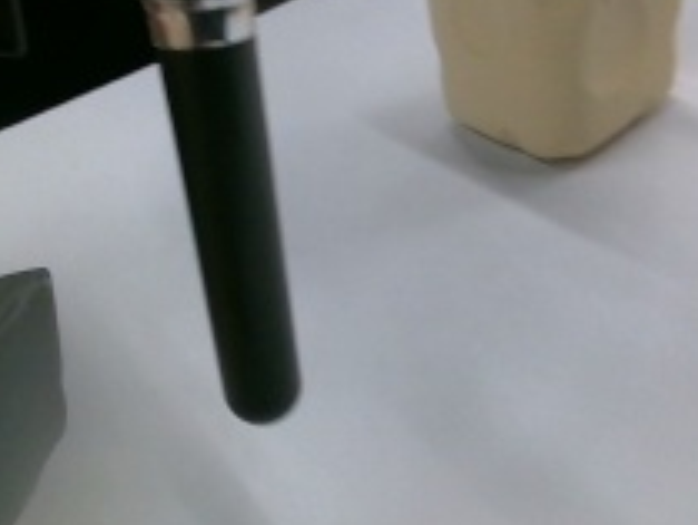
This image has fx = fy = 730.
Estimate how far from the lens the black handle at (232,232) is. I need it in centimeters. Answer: 12.4 centimeters
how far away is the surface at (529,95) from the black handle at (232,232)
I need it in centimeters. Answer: 19.4 centimeters
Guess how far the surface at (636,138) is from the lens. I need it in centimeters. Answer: 30.7 centimeters
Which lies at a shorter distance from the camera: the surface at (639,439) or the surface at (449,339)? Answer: the surface at (639,439)
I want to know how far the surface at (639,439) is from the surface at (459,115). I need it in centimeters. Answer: 17.3 centimeters
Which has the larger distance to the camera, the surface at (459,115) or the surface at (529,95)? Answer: the surface at (459,115)
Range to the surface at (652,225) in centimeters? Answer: 26.8 centimeters
